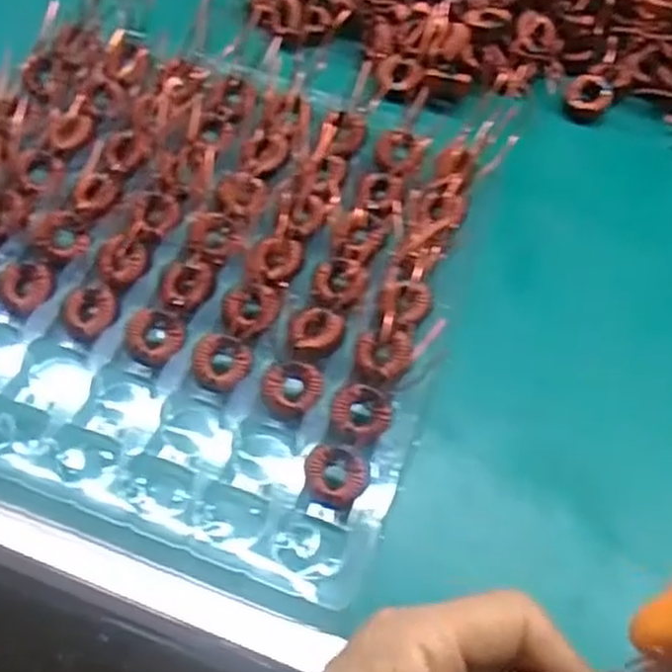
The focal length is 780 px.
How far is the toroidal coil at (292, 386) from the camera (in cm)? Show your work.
Edge pixels: (260, 390), (322, 390)
Actual size: about 2.8 cm
Size in the image = 322 - 260 = 62 px
Depth = focal length * actual size / size in the image = 780 * 2.8 / 62 = 35.2 cm
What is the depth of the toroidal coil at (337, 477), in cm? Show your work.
Edge pixels: (337, 445), (337, 510)
Actual size: about 2.8 cm
Size in the image = 510 - 445 = 65 px
Depth = focal length * actual size / size in the image = 780 * 2.8 / 65 = 33.6 cm
